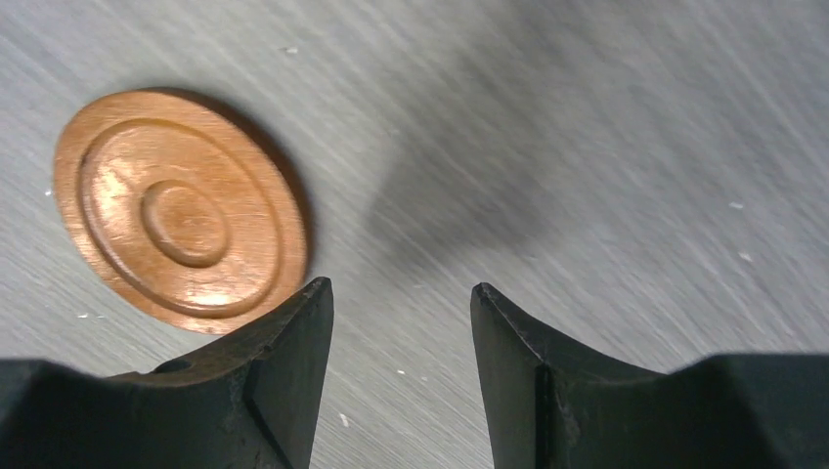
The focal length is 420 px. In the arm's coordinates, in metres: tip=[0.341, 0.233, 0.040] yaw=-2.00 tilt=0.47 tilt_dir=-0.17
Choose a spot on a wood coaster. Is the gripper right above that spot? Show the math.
Wood coaster: pixel (177, 197)
Going straight down, the gripper lands at: (410, 255)
Gap right in the image ≈ -0.097 m
Gap up in the image ≈ 0.023 m
Image right, in the arm's axes = (cos(yaw), sin(yaw)) = (cos(-2.00), sin(-2.00)) = (-0.416, -0.909)
Image up, in the arm's axes = (-sin(yaw), cos(yaw)) = (0.909, -0.416)
Move = gap right × image right + gap up × image up = -0.097 × (-0.416, -0.909) + 0.023 × (0.909, -0.416) = (0.061, 0.079) m
New position = tip + move = (0.341, 0.233) + (0.061, 0.079) = (0.402, 0.312) m
Distance to move = √(0.061² + 0.079²) = 0.100 m
Lined up (within 0.02 m)? 0.100 ≥ 0.02, so no
